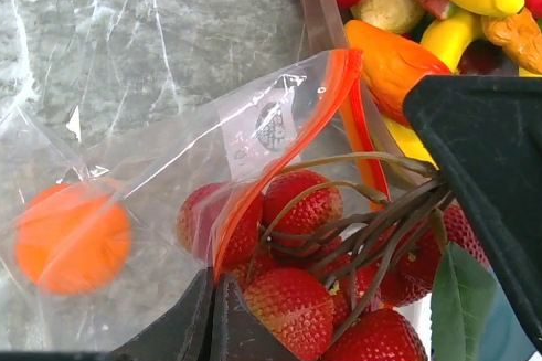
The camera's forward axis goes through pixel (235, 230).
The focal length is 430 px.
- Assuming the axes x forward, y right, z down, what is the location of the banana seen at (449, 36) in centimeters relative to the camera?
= (36.0, 18.0, -16.2)
